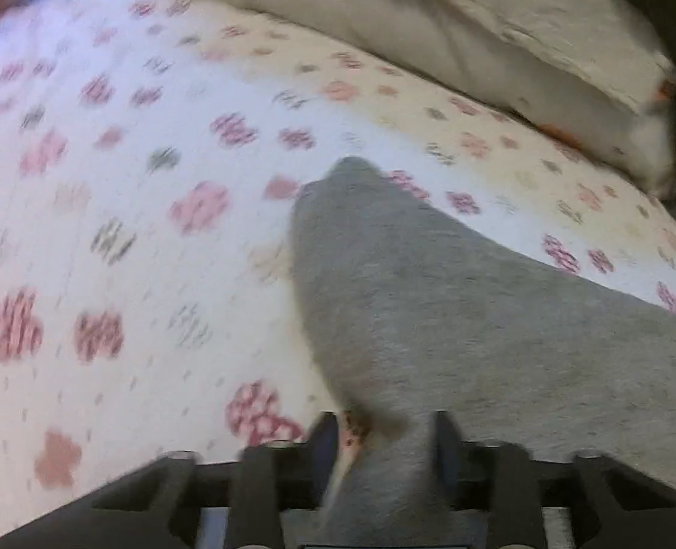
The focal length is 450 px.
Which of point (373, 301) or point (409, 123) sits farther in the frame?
point (409, 123)

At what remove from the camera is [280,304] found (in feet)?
0.61

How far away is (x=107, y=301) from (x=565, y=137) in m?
0.41

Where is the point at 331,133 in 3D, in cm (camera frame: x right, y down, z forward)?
(-0.5, -9.2, 28.1)

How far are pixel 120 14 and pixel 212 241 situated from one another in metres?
0.34

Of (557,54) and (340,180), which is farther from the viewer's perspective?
(557,54)

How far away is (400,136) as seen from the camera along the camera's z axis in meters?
0.30

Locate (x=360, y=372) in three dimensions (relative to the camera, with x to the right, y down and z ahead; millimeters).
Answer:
(7, 33, 151)

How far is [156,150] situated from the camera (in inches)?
9.03

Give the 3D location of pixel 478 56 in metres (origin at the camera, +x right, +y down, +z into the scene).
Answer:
(0.121, -0.202, 0.359)

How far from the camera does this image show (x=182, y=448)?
13.4cm

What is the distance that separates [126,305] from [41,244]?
58 mm

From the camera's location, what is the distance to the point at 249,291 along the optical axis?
0.607 feet

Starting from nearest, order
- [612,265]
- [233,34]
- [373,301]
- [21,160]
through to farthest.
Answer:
[373,301]
[21,160]
[612,265]
[233,34]

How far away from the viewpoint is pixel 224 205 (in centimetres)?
21.4

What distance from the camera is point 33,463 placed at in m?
0.11

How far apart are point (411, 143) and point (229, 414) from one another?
0.748 feet

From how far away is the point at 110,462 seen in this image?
12.3 centimetres

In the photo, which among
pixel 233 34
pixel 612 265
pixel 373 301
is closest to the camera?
pixel 373 301

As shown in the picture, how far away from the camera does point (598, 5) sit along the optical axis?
285 millimetres

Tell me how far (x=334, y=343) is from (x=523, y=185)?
8.80 inches

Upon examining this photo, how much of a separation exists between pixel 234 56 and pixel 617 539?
14.78 inches
